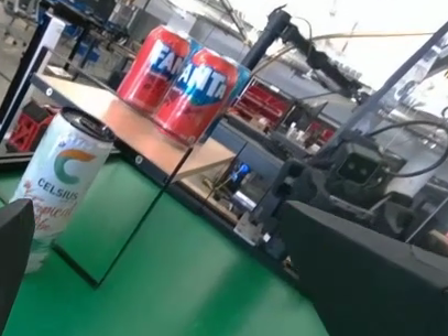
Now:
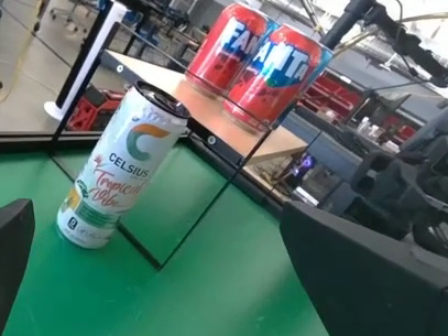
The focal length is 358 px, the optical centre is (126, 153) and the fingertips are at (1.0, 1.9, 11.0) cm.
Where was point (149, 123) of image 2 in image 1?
[75, 148]
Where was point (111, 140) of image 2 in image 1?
[39, 165]
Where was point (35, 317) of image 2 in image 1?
out of view
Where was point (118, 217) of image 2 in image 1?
[51, 240]
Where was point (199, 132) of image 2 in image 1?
[128, 152]
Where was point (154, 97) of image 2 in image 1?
[80, 122]
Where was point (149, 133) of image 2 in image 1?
[75, 158]
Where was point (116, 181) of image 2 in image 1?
[46, 205]
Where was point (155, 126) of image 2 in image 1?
[81, 150]
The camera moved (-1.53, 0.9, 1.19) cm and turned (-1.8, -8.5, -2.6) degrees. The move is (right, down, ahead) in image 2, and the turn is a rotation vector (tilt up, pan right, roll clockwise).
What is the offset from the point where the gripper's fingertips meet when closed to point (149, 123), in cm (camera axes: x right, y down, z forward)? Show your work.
In image 1: (75, 148)
Lens distortion: small
Without the rotation = (75, 148) rotated by (1.8, 8.5, 2.6) degrees = (129, 136)
Disparity in x = 129 - 149 = -20 px
Pixels from centre = 129 - 126 = 3 px
Depth = (focal length · move right - pixels from centre · move ahead) / disparity = (358 · (-1.53) - 3 · 1.19) / (-20) = (-547.74 - 3.57) / (-20) = -551.31 / (-20) = 27.6 cm
Right of the camera = (x - centre x) · depth / focal length = (149 - 126) · 27.6 / 358 = 1.8 cm
Down from the camera = (y - centre y) · depth / focal length = (123 - 153) · 27.6 / 358 = -2.3 cm
From the fingertips = (right, down, depth) - fingertips = (1.8, -2.3, 27.6) - (1.0, 1.9, 11.0) = (0.8, -4.2, 16.6) cm
Between the fingers? no
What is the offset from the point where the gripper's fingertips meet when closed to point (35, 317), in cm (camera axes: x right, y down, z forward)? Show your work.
In image 1: out of view, so can't triangulate
Depth ≈ 25.1 cm
Right of the camera = (x - centre x) · depth / focal length = (35 - 126) · 25.1 / 358 = -6.4 cm
Down from the camera = (y - centre y) · depth / focal length = (317 - 153) · 25.1 / 358 = 11.5 cm
From the fingertips = (right, down, depth) - fingertips = (-6.4, 11.5, 25.1) - (1.0, 1.9, 11.0) = (-7.4, 9.6, 14.1) cm
Between the fingers? no
